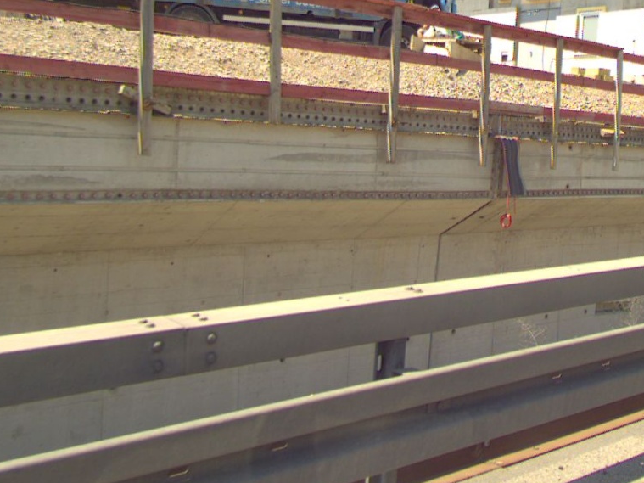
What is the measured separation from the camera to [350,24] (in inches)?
732

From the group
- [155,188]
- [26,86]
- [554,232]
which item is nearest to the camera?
[26,86]

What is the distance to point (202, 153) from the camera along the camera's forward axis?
9318mm

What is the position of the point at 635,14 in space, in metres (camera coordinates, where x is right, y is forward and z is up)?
(8.32, 21.18, 5.77)

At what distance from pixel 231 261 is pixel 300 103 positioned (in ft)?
7.36

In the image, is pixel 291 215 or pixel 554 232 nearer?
pixel 291 215

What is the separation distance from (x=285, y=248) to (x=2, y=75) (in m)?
4.42

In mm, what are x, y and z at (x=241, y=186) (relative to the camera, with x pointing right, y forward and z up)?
(-880, 9649, 609)

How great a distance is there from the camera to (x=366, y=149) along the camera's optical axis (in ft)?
34.7

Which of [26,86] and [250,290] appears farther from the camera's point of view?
[250,290]

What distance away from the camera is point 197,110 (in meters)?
9.19

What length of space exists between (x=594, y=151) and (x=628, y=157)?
97cm

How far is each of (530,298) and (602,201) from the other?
6.64 feet

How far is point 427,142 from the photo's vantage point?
11.1 metres

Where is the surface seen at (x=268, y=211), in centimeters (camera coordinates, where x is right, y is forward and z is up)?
(-62, 1027, 35)

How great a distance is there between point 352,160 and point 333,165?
0.30m

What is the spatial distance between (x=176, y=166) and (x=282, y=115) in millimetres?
1401

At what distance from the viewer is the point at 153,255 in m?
10.4

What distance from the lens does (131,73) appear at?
8.62 meters

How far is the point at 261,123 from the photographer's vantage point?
9704 millimetres

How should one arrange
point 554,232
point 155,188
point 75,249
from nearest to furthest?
point 155,188
point 75,249
point 554,232

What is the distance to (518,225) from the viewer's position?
13864 millimetres

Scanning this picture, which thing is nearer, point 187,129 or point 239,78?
point 187,129
